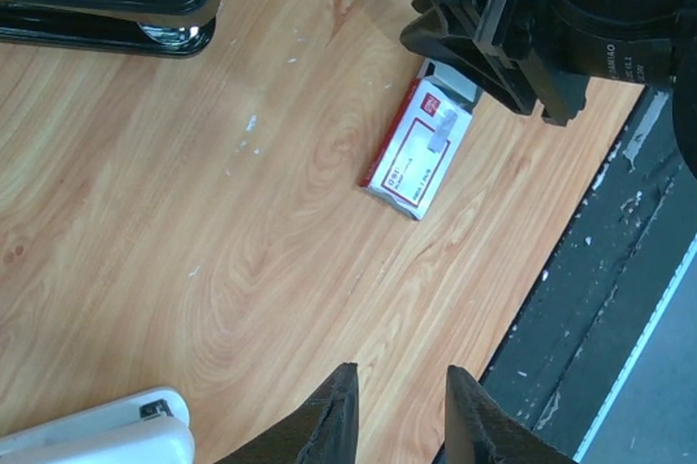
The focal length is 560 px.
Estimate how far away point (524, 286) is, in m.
0.387
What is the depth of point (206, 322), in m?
0.292
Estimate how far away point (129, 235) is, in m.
0.266
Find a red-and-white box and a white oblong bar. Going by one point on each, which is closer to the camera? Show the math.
Red-and-white box: pixel (416, 156), depth ≈ 31.3 cm
White oblong bar: pixel (78, 442), depth ≈ 24.1 cm
Comparison: 24.1 < 31.3
Closer: white oblong bar
